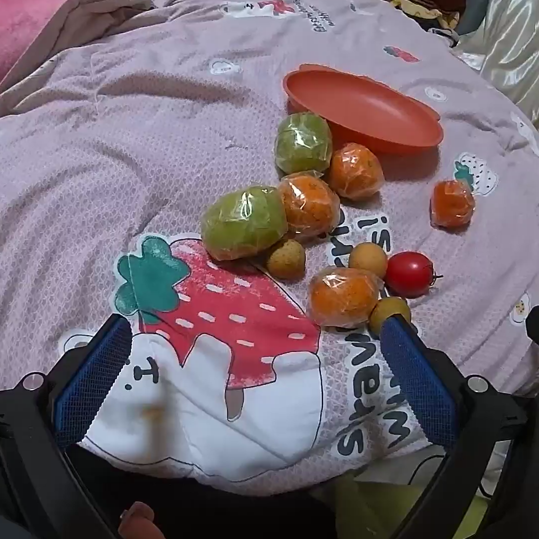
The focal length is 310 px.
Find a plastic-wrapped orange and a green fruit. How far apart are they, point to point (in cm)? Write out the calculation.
Plastic-wrapped orange: pixel (355, 176), depth: about 20.4 cm
Green fruit: pixel (244, 221), depth: about 16.4 cm
Offset across the image: about 8.3 cm
Depth offset = 20.4 - 16.4 = 4.0 cm
Distance = sqrt(offset across the image^2 + depth offset^2) = sqrt(8.3^2 + 4.0^2) = 9.2 cm
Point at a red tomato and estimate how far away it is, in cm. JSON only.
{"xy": [411, 275], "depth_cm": 17.4}
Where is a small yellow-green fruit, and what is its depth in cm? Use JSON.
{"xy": [386, 307], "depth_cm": 16.1}
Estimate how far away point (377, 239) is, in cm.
20.4
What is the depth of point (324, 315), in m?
0.157
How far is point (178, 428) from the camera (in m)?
0.128
